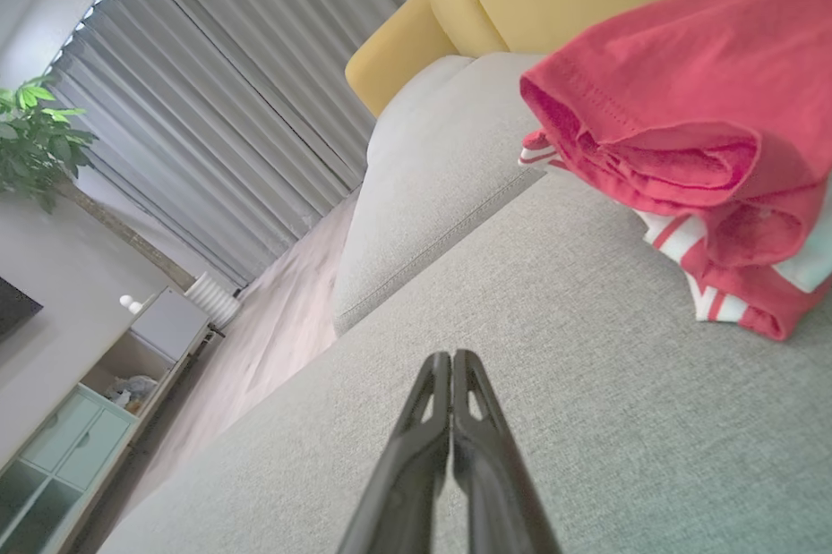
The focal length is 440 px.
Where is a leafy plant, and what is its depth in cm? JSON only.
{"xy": [18, 136], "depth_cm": 241.5}
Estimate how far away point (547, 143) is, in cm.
22.0
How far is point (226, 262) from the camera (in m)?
3.833
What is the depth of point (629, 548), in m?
0.136
